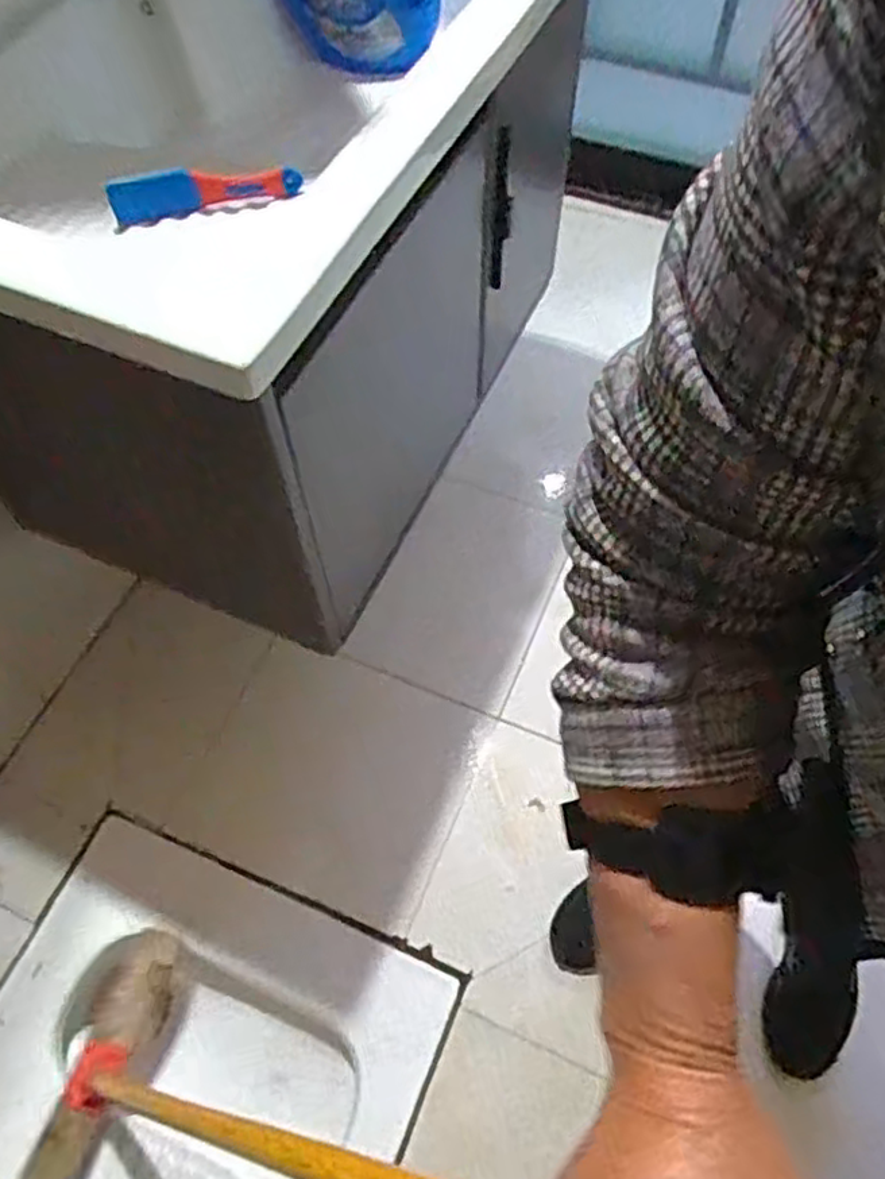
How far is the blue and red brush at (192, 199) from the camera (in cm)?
67.3
